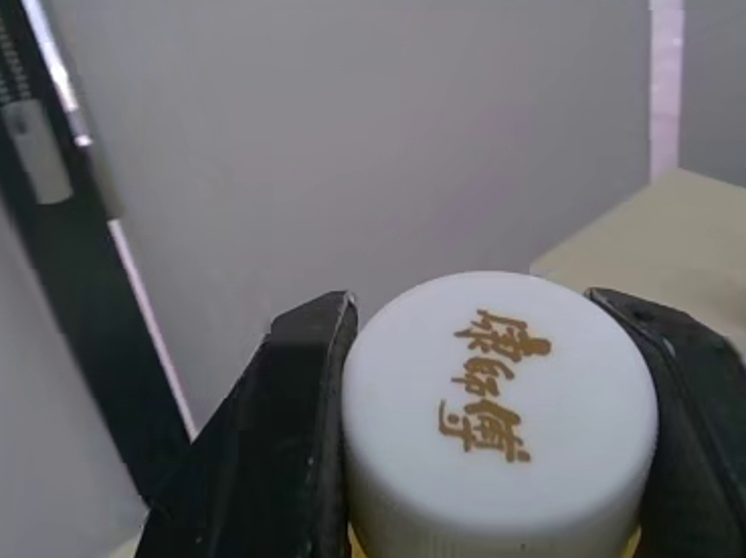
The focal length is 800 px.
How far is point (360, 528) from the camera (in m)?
0.078
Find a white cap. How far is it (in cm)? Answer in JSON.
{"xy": [502, 399], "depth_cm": 7.6}
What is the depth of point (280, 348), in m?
0.079
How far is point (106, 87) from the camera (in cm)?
57.3
